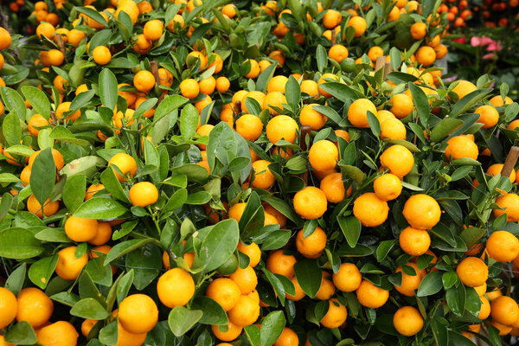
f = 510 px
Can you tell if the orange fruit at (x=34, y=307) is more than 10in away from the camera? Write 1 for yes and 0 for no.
1

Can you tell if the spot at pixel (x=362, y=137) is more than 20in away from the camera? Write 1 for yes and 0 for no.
1

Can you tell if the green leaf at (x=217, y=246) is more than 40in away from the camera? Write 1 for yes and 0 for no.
0

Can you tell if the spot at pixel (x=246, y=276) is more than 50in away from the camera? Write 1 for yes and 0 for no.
0

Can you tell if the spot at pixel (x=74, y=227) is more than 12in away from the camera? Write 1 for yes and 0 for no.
1

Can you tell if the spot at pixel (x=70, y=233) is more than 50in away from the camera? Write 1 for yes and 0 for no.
0

